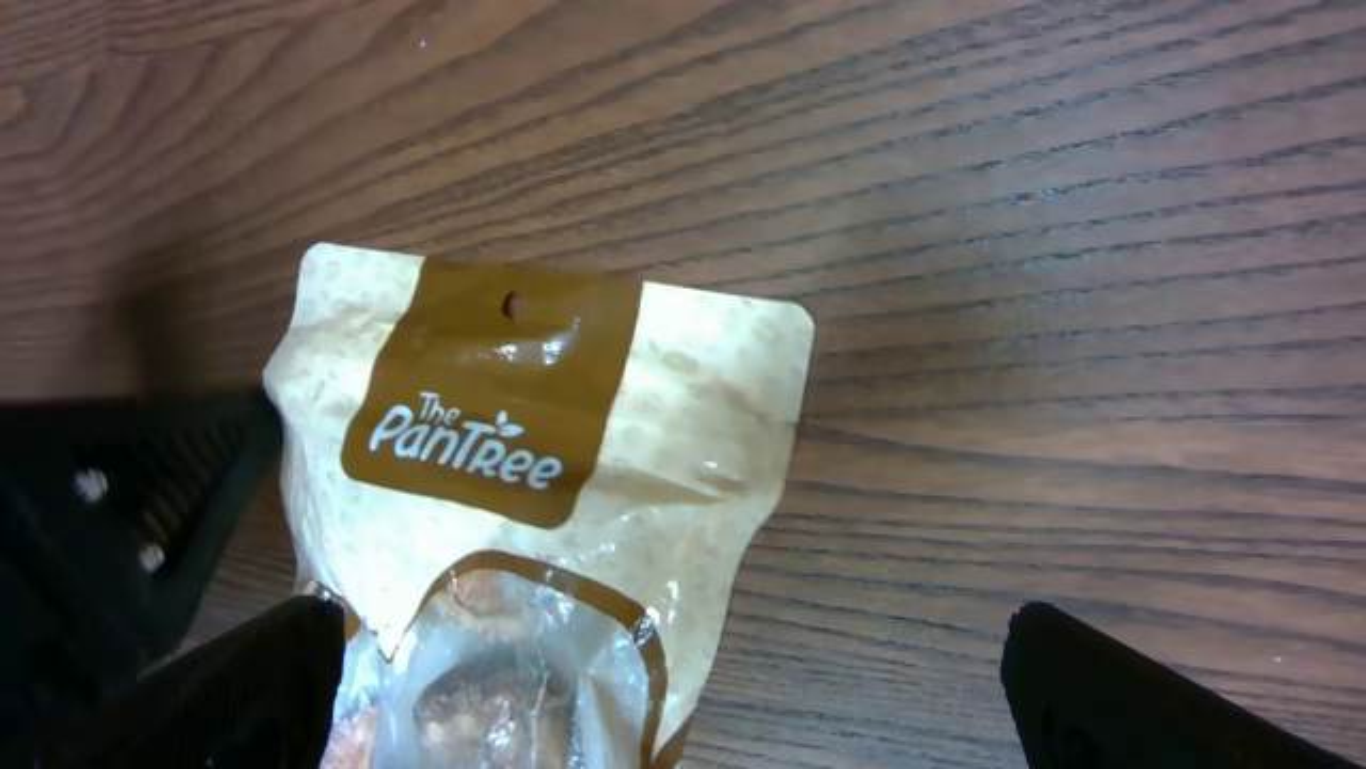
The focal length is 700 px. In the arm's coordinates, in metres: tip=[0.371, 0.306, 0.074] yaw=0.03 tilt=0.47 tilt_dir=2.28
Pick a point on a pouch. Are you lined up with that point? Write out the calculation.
Pouch: pixel (545, 460)
Going straight down, the gripper lands at: (776, 503)
Gap right in the picture ≈ -0.054 m
Gap up in the picture ≈ 0.011 m
Picture right, in the arm's axes = (cos(yaw), sin(yaw)) = (cos(0.03), sin(0.03)) = (1.000, 0.030)
Picture up, in the arm's axes = (-sin(yaw), cos(yaw)) = (-0.030, 1.000)
Move = gap right × picture right + gap up × picture up = -0.054 × (1.000, 0.030) + 0.011 × (-0.030, 1.000) = (-0.054, 0.009) m
Goal = tip + move = (0.371, 0.306) + (-0.054, 0.009) = (0.317, 0.315) m
Distance to move = √((-0.054)² + 0.009²) = 0.055 m
Lined up (within 0.02 m)? 0.055 ≥ 0.02, so no
